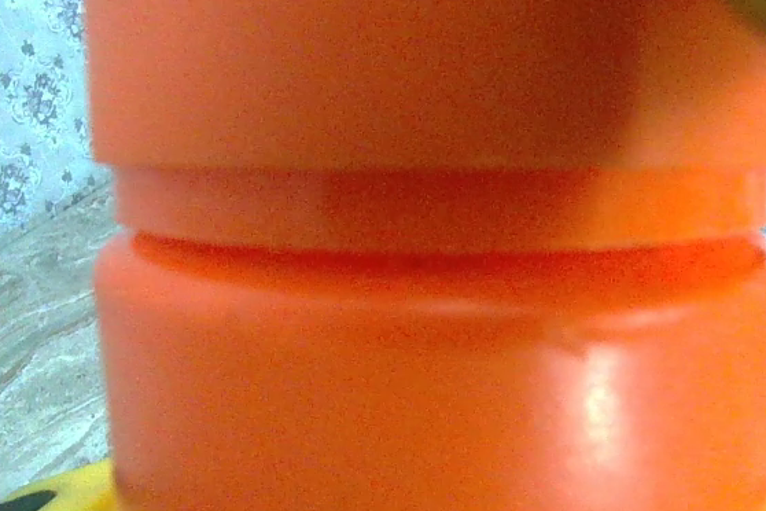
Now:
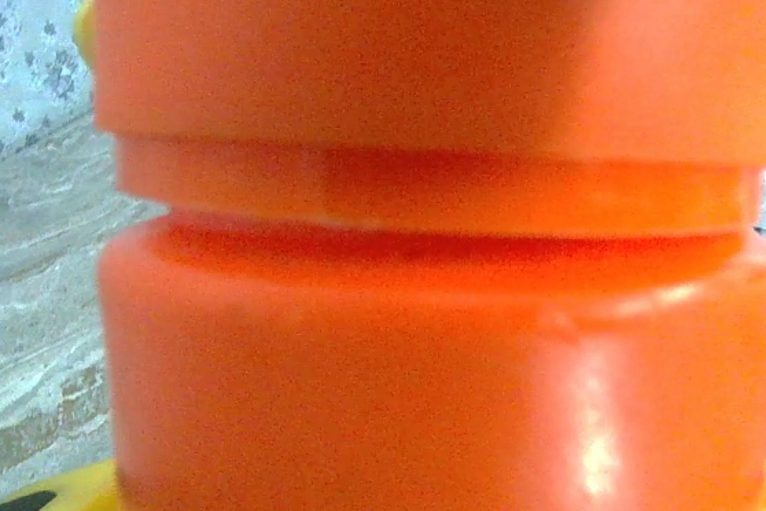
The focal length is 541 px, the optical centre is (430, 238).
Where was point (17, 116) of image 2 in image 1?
[65, 176]
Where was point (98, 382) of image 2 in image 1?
hidden
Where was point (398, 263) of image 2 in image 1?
moved
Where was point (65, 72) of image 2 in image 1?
hidden
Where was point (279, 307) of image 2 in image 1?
moved
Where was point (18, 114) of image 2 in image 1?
[66, 175]
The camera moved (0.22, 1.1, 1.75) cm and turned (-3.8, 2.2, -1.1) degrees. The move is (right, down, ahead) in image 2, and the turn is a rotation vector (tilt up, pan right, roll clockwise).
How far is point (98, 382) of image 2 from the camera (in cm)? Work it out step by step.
Match in image 1: hidden, so can't triangulate
Estimated depth ≈ 34.5 cm
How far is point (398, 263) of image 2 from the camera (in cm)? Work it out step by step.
Match in image 1: it moved, so can't triangulate
Estimated depth ≈ 5.0 cm
